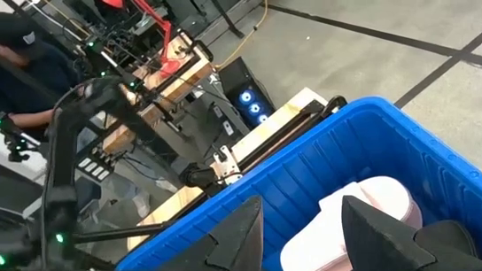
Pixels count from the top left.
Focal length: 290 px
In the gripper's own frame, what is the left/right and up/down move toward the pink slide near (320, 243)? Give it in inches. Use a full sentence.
The gripper should go 2.2 inches to the right and 10.1 inches down.
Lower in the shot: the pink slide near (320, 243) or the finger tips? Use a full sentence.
In the shot, the pink slide near (320, 243) appears lower than the finger tips.
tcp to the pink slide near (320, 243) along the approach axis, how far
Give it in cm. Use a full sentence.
For the fingertips to be even with the pink slide near (320, 243), the arm must advance 31.2 centimeters.
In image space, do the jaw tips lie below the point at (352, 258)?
No.
